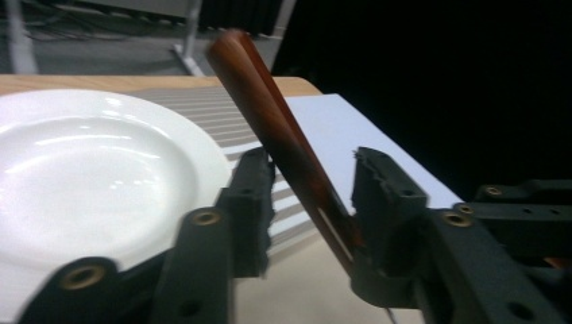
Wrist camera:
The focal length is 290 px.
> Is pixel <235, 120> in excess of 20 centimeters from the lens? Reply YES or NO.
YES.
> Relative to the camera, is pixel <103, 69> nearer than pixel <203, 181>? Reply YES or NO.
NO.
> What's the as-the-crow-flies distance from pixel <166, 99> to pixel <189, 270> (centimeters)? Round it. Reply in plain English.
The distance of pixel <166, 99> from pixel <189, 270> is about 37 centimeters.
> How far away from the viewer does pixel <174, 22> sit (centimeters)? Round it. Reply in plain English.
The camera sees pixel <174, 22> at a depth of 205 centimeters.
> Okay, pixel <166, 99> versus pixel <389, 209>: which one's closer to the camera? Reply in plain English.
In the comparison between pixel <166, 99> and pixel <389, 209>, the closer to the camera is pixel <389, 209>.
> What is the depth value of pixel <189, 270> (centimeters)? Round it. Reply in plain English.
The z-distance from the camera to pixel <189, 270> is 6 centimeters.
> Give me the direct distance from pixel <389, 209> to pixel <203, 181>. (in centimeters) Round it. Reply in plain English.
The Euclidean distance from pixel <389, 209> to pixel <203, 181> measures 21 centimeters.
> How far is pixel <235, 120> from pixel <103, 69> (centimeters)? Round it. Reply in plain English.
The distance separating pixel <235, 120> and pixel <103, 69> is roughly 138 centimeters.
